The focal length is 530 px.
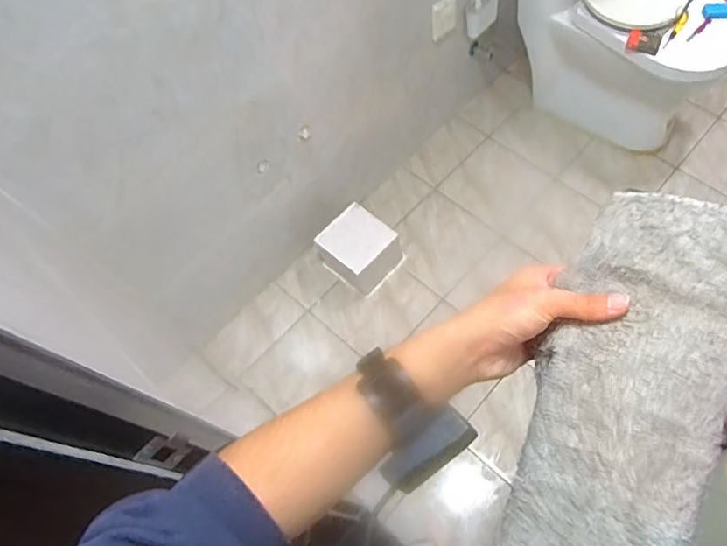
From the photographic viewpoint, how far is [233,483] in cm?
36.8

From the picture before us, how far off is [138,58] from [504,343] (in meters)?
0.957

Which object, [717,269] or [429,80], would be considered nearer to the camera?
[717,269]

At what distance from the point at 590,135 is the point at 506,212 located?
0.421 meters

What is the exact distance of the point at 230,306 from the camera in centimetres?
163.4

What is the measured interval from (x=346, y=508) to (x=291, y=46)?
3.774 feet

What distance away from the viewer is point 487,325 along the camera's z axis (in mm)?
384

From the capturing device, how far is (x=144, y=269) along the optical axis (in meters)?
1.349

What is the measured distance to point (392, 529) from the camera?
1.331 meters

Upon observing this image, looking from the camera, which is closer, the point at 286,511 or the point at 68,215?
the point at 286,511

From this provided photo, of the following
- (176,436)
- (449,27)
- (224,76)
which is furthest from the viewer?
(449,27)

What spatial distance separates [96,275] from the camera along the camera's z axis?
4.104 feet

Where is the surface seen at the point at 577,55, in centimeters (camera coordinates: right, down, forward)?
(69.3, -69.9, 164.6)

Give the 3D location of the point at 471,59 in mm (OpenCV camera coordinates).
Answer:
(381, -735, 1822)

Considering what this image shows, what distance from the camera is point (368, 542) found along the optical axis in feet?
4.335

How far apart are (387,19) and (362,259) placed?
25.98 inches

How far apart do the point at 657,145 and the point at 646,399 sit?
1.695 metres

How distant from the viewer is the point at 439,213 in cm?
179.0

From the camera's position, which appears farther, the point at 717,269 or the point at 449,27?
the point at 449,27

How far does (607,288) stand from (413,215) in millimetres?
1415

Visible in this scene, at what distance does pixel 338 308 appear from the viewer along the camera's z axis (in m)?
1.678

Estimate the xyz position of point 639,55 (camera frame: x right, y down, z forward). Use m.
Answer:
(0.780, -0.615, 1.418)

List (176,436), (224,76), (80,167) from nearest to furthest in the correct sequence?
1. (176,436)
2. (80,167)
3. (224,76)
